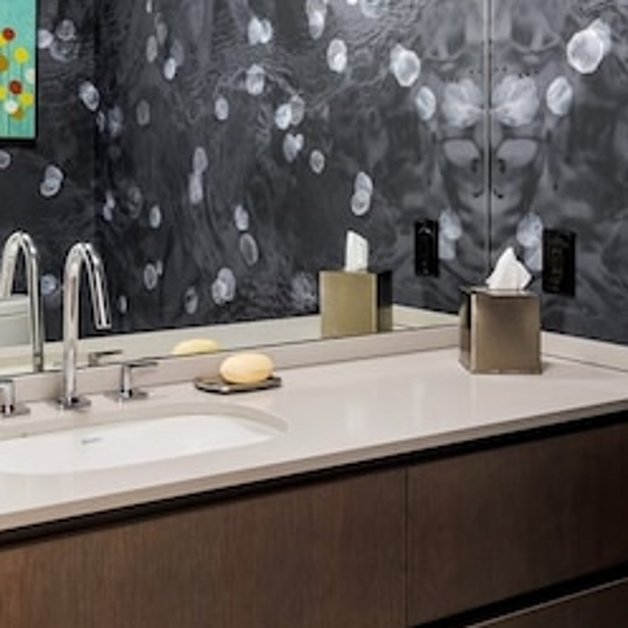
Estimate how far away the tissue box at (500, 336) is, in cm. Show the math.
Endpoints: (485, 286), (485, 375)
True span ≈ 16.5 cm
Span in pixels = 375 - 286 = 89 px
Focal length ≈ 1230 px
Depth = focal length · true span / span in pixels = 1230 · 16.5 / 89 = 228.0 cm
